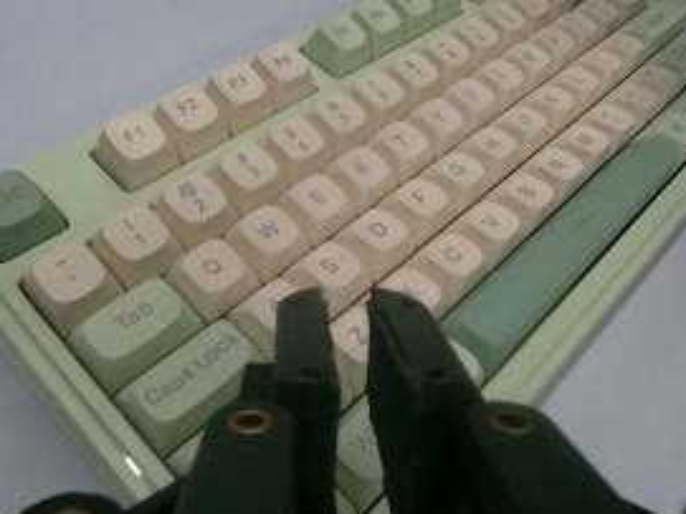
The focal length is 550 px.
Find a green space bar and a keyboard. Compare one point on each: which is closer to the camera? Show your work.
Green space bar: at (492, 322), depth ≈ 14.0 cm
Keyboard: at (456, 153), depth ≈ 17.2 cm
Comparison: 14.0 < 17.2
Closer to the camera: green space bar
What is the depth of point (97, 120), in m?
0.212
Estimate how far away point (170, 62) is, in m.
0.235
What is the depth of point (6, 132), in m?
0.204
